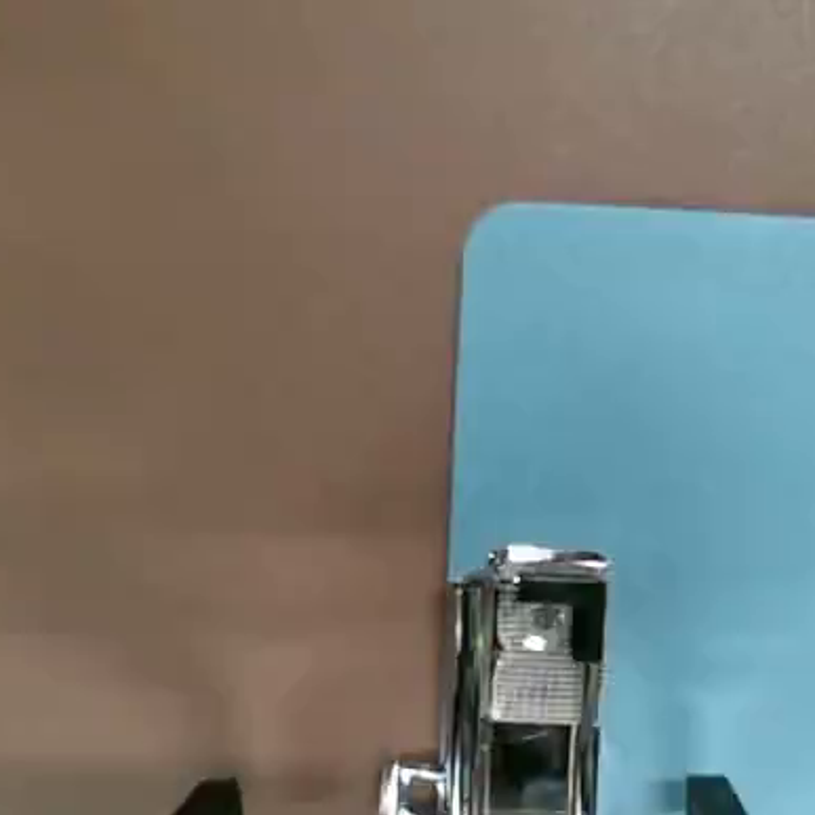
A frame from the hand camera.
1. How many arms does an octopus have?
Eight
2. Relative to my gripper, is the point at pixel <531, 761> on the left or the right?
That's right.
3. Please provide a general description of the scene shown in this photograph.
The photograph shows a plain brown surface with a flat, light blue item with a rounded corner on the right. A shiny, silver-coloured metallic object lies over the left edge of the blue item near the bottom of the view. Two dark tips, probably those of the gripper, are visible at the bottom edge.
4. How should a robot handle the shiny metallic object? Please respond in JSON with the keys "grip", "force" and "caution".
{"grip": "close the fingers on its two long sides", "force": "moderate", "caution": "the smooth metal may slip and the object may have moving parts"}
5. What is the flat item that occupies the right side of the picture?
A light blue sheet or mat
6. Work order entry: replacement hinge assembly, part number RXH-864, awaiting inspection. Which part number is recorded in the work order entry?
RXH-864
